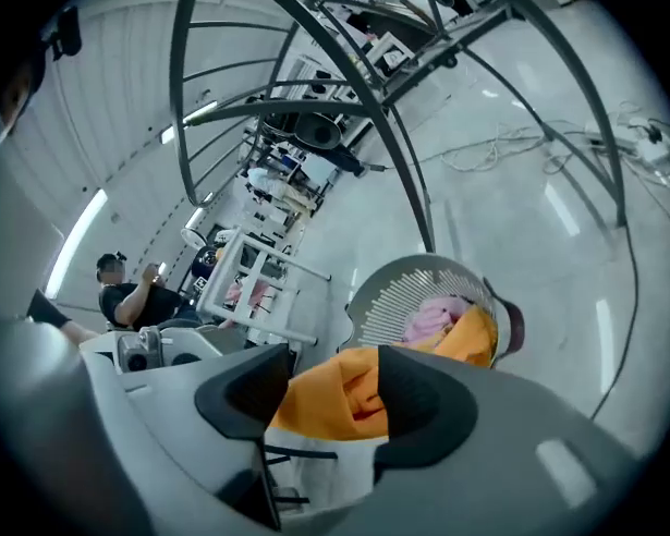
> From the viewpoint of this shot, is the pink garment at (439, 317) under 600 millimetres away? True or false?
True.
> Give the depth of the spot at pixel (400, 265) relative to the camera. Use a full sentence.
The photo places the spot at pixel (400, 265) at a depth of 379 millimetres.
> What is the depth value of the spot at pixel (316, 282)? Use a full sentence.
Along the camera's viewing axis, the spot at pixel (316, 282) is 1514 millimetres out.
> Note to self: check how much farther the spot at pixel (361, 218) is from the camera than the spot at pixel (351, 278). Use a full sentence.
From the camera, the spot at pixel (361, 218) is more distant than the spot at pixel (351, 278) by 262 millimetres.
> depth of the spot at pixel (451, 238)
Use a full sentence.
The distance from the camera to the spot at pixel (451, 238) is 564 millimetres.
